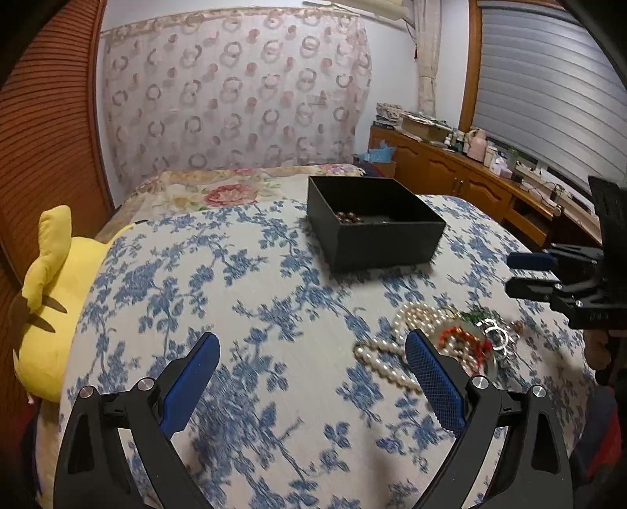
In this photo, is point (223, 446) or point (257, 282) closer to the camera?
point (223, 446)

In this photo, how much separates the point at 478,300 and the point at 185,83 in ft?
7.064

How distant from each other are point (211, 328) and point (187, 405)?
0.116 meters

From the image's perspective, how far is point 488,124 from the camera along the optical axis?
127.3 cm

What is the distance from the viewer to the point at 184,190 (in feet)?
3.411

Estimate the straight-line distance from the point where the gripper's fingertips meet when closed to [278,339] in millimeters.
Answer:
60

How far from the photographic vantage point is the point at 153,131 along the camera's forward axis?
1.406 meters

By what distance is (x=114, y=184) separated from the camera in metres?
1.493

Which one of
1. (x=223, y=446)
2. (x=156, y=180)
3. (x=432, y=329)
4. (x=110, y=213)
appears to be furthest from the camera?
(x=156, y=180)

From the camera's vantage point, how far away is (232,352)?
165 mm

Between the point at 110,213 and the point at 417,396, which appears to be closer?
the point at 417,396

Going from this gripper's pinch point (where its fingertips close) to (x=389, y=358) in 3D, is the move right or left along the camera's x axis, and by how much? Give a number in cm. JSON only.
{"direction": "right", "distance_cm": 6.0}

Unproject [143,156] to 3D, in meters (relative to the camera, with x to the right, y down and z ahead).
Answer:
(-1.420, -0.917, 1.494)

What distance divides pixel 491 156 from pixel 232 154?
2005 millimetres

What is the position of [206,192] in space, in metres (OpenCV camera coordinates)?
(-0.521, -0.360, 1.061)

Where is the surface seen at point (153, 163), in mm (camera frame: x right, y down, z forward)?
(-1344, -864, 1572)

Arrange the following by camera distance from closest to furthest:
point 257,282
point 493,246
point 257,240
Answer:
point 257,282 → point 257,240 → point 493,246

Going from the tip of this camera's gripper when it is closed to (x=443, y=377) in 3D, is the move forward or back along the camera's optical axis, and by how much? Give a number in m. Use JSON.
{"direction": "back", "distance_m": 0.058}

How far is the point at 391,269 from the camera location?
0.255 meters

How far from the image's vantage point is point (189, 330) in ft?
0.575

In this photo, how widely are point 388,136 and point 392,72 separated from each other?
2.455ft

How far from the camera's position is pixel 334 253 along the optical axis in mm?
228

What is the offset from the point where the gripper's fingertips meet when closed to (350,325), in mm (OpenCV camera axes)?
(31, 14, 63)

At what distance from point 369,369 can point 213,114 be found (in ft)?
6.772

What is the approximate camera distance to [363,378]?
157 mm

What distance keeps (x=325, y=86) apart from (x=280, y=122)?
0.511 m

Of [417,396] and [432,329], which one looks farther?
[432,329]
